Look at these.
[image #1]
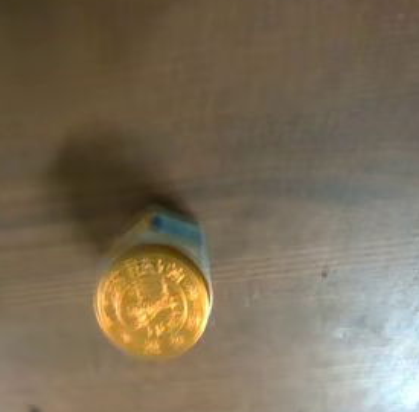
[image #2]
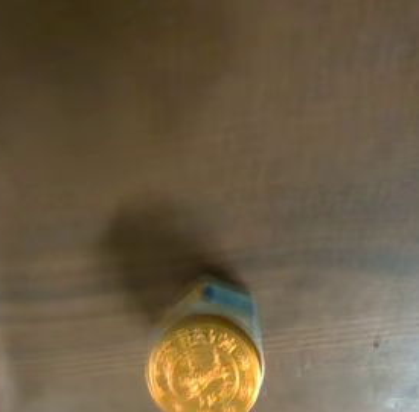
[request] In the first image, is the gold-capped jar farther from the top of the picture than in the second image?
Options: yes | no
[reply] no
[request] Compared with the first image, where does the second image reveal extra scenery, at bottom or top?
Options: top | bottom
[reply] top
